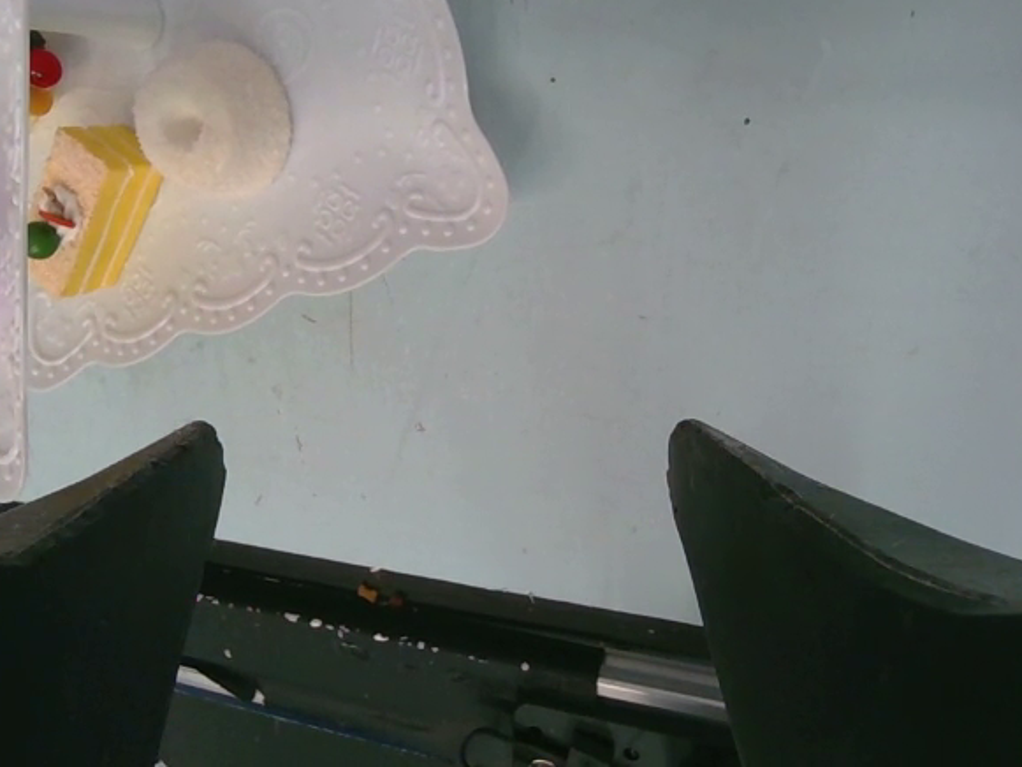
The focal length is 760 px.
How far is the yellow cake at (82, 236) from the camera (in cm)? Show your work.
True size ≈ 7.2 cm
Endpoints: (63, 296), (119, 126)
Apparent size = √((119 − 63)² + (296 − 126)²) = 179 px
Depth = focal length × true size / apparent size = 760 × 7.2 / 179 = 30.6 cm
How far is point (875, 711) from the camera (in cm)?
7.7
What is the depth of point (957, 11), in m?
0.214
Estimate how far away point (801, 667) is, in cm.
9.3
